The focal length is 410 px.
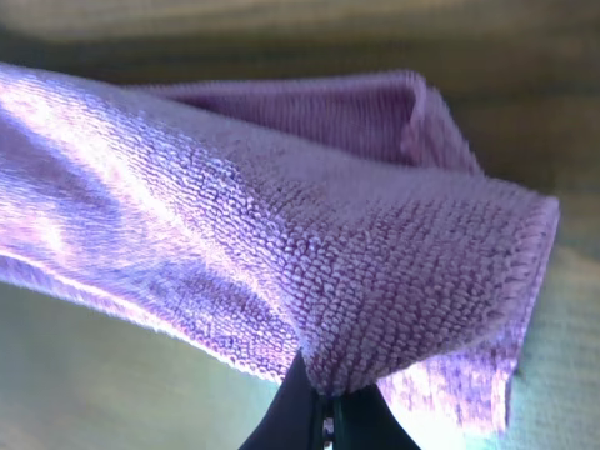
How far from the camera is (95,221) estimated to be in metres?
0.16

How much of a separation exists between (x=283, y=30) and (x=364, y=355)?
10.4cm

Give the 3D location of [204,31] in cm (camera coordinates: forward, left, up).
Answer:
(14.4, 3.3, 6.8)

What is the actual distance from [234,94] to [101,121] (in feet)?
0.14

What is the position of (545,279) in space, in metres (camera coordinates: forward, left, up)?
(0.114, -0.072, -0.016)

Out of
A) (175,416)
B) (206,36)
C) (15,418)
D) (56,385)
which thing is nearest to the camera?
(206,36)

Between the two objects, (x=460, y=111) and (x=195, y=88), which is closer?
(x=460, y=111)

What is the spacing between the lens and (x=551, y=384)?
0.399 feet

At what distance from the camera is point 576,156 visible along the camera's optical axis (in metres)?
0.10

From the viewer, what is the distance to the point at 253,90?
0.14 metres

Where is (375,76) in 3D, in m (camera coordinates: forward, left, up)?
(0.117, -0.022, 0.043)

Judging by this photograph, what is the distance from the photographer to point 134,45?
160 millimetres

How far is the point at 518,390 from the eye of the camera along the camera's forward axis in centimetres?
12.7

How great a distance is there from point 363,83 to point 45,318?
235 millimetres

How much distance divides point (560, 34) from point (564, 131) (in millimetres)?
24

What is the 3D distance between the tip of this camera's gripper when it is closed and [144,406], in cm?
17.3

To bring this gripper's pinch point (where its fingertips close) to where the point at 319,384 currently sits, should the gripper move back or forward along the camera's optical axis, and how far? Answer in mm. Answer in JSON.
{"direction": "back", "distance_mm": 24}

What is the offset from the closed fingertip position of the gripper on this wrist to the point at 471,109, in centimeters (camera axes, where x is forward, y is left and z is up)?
(1.6, -4.3, 6.7)

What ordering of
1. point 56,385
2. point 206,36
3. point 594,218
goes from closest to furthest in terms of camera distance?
point 594,218 → point 206,36 → point 56,385

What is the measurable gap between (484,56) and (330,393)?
0.09 m

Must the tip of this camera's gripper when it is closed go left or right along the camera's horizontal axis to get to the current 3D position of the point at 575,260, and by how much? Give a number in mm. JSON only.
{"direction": "right", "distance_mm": 72}

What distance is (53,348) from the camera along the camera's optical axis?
0.25 meters

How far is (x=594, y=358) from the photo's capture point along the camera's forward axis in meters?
0.11

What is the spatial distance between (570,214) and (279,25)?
4.11 inches

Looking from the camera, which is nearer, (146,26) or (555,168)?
(555,168)

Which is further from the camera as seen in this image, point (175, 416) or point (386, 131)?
point (175, 416)

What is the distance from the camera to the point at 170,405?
8.49 inches
